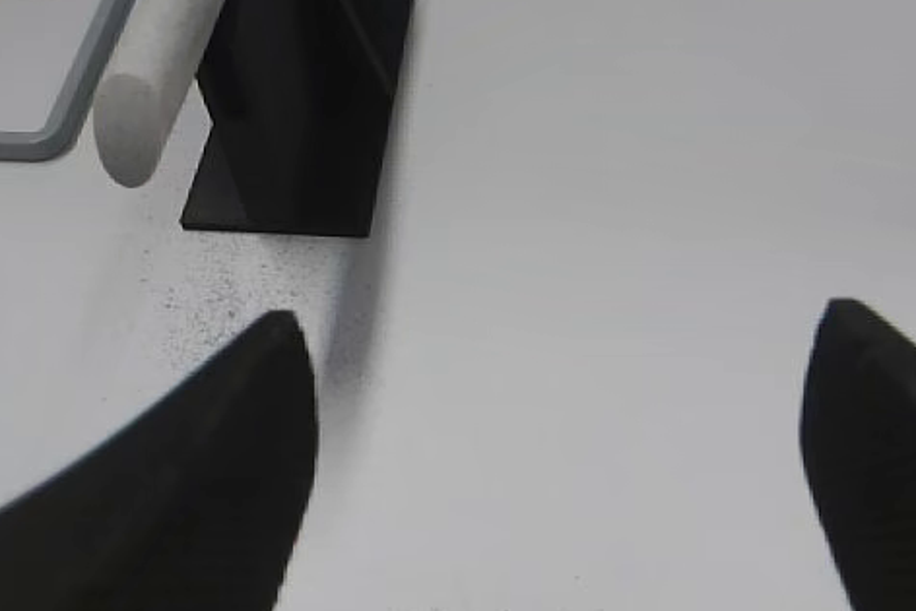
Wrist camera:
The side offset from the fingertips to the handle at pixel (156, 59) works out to 110 mm left.
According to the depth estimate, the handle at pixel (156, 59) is 265 mm from the camera.
